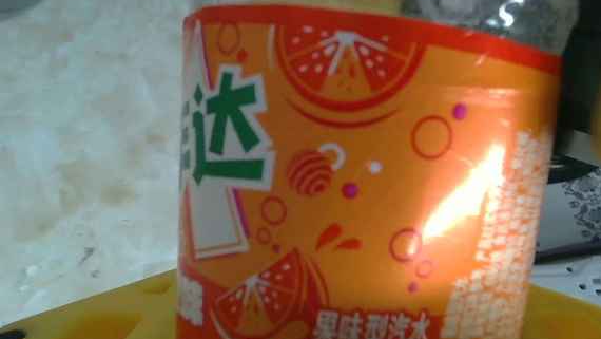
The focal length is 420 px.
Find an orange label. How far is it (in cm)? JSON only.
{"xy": [366, 153], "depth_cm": 5.0}
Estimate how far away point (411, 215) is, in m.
0.050
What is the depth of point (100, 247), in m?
0.321
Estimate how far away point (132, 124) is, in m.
0.381
